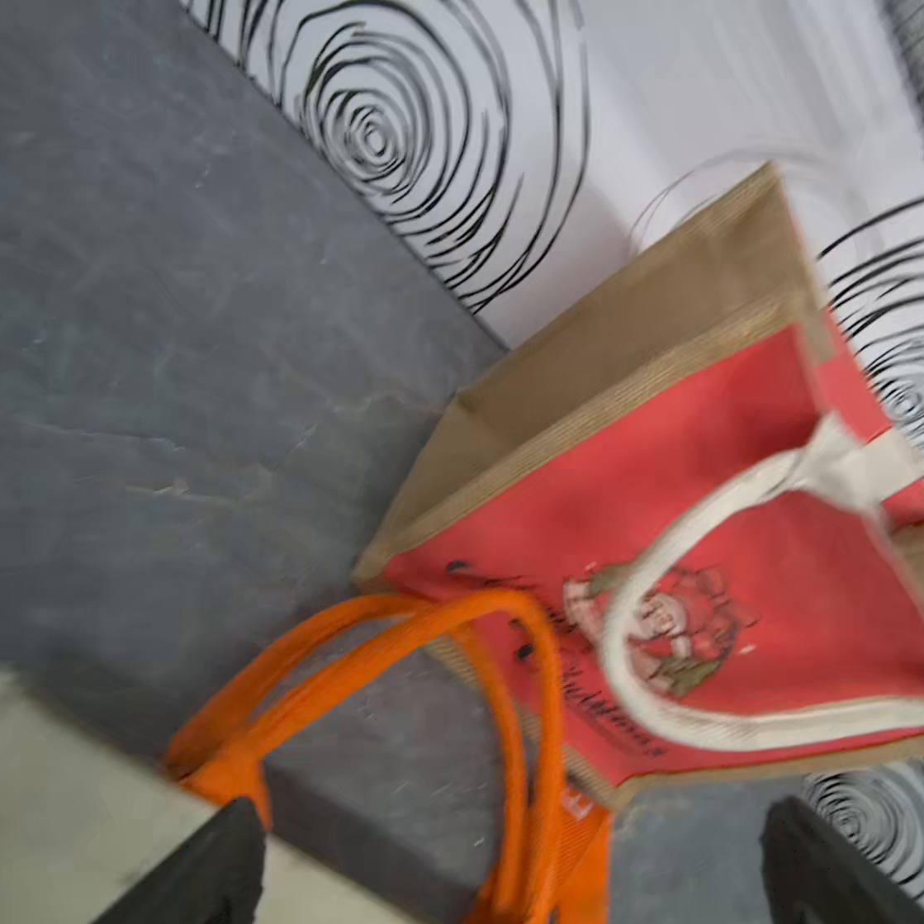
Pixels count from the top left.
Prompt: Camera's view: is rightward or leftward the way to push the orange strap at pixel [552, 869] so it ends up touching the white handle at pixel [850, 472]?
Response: rightward

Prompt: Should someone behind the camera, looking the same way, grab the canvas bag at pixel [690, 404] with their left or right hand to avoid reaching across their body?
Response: right

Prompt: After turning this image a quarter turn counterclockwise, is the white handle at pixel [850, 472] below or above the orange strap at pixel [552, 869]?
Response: above

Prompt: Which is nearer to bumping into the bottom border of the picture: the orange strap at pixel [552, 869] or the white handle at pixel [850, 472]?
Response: the orange strap

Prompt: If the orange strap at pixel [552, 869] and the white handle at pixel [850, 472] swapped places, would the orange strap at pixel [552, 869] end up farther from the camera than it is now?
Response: no

